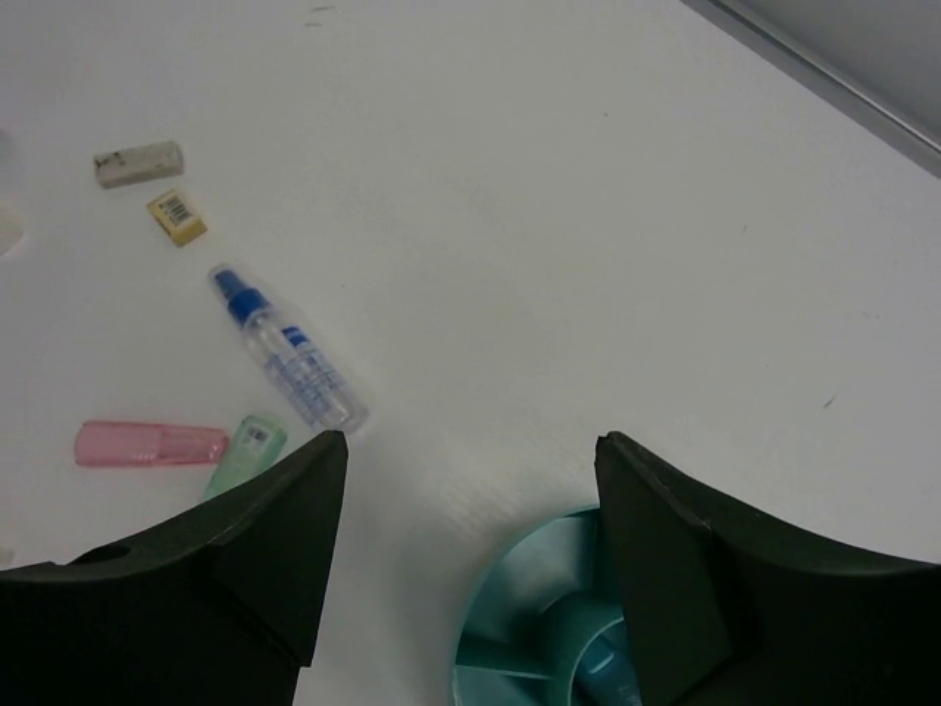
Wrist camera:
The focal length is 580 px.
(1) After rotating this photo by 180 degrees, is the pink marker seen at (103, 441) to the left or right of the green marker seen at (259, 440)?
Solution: right
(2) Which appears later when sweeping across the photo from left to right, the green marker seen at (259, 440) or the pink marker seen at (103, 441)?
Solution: the green marker
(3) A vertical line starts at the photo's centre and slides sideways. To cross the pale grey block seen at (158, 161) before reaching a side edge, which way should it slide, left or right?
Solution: left
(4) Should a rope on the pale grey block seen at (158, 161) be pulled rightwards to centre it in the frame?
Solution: yes
